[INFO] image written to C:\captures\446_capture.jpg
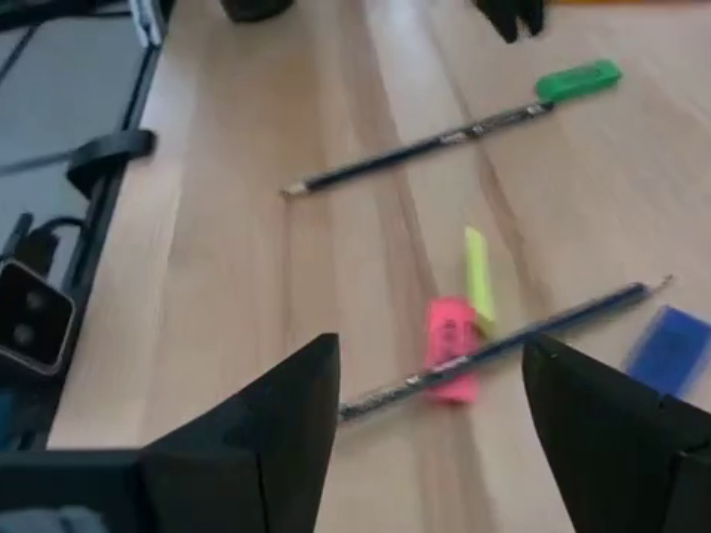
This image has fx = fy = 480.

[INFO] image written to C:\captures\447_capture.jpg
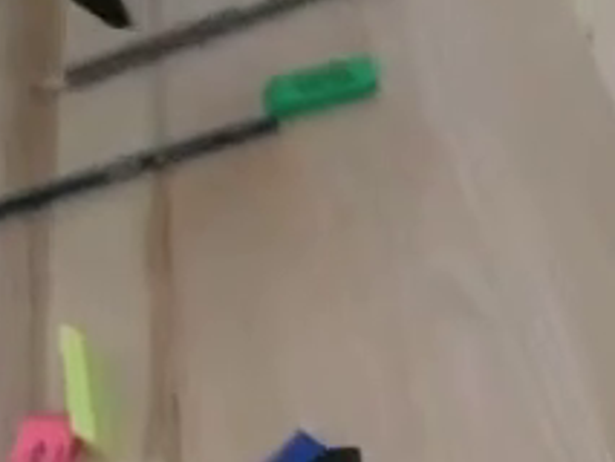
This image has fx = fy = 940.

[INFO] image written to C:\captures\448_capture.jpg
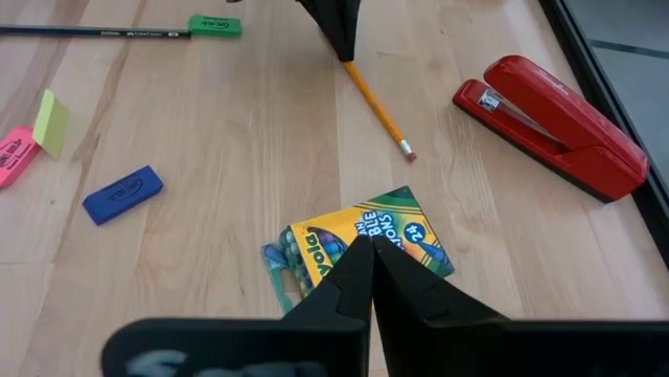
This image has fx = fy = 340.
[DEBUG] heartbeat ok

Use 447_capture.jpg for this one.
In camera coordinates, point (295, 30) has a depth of 446 millimeters.
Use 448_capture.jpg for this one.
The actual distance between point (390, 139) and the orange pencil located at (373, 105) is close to 39 millimeters.
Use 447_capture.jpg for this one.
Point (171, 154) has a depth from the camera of 407 millimeters.
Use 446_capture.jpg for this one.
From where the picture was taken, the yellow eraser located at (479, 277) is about 209 millimeters away.
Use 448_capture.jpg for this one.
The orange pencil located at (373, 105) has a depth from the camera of 323 millimeters.
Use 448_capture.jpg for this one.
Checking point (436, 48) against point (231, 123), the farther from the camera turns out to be point (436, 48).
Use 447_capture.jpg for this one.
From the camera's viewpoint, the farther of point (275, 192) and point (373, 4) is point (373, 4).
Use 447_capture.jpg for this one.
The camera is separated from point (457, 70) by 411 millimeters.
